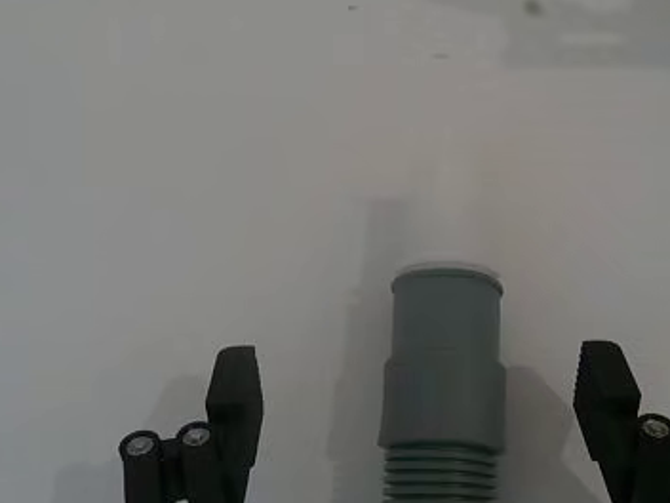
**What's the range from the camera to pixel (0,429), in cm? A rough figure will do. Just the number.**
19

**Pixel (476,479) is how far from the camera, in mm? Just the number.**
153

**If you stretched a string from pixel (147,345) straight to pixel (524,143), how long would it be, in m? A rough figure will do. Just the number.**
0.11

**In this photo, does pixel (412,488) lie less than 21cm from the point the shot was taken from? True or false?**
true

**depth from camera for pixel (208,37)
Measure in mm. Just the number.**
225

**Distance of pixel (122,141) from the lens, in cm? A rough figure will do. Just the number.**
22

